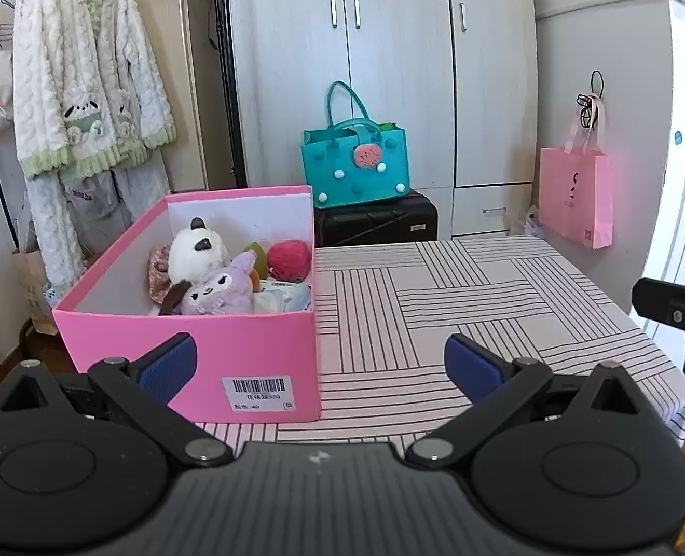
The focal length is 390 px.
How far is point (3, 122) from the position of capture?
79.0 cm

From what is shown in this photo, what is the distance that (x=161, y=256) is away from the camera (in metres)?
0.420

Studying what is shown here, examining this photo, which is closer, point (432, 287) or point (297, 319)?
point (297, 319)

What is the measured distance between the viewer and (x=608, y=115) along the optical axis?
827 millimetres

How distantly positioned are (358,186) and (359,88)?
330 millimetres

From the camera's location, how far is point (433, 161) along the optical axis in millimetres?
1244

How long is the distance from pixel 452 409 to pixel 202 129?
1244 mm

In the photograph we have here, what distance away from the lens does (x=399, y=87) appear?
43.68 inches

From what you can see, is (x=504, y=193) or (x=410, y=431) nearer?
(x=410, y=431)

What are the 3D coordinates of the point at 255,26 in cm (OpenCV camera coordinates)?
(-25.2, -75.1, 96.3)

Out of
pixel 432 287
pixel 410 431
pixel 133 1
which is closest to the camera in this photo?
pixel 410 431

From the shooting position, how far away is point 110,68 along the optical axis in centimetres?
82.7

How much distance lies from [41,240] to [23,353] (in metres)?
0.742

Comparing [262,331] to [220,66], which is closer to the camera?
[262,331]

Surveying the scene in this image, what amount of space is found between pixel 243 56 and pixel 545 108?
105.2 centimetres

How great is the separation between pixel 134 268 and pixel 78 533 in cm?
39.8

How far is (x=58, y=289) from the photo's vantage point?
827mm

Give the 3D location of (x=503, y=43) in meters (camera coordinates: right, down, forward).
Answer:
(0.568, -0.782, 1.063)

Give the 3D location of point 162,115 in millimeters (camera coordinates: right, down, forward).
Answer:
(-553, -494, 1023)

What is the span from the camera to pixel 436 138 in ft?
3.959

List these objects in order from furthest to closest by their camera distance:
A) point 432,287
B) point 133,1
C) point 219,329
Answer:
point 133,1
point 432,287
point 219,329

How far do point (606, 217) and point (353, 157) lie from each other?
2.426 feet

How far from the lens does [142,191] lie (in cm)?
116.1
